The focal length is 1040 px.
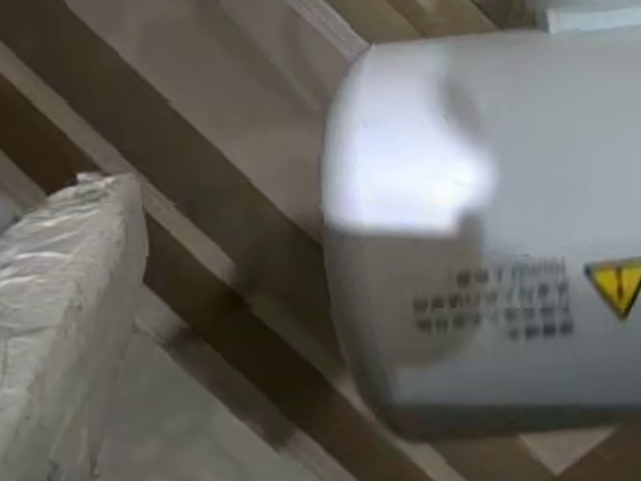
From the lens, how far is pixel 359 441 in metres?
0.734

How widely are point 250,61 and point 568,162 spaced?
64.3 cm

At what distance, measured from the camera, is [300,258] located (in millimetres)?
818

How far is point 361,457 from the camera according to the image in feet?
2.354

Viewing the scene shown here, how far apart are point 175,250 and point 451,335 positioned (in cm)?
58.7

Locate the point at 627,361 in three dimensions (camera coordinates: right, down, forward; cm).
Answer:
(4.8, 1.9, 15.8)

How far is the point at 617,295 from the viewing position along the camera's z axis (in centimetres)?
15.2

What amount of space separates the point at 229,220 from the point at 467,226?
0.648 meters

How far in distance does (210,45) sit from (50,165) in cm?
15.5

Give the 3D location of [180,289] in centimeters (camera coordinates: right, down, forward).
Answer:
(-9.3, 3.3, 71.0)

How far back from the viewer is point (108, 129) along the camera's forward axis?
0.768 metres

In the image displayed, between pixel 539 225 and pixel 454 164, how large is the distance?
0.016 metres

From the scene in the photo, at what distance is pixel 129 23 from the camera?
792 millimetres

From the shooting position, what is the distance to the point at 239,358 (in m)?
0.707

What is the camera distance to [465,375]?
162 mm

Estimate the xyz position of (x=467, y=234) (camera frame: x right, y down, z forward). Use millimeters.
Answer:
(22, -1, 154)

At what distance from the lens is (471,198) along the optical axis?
15.4cm
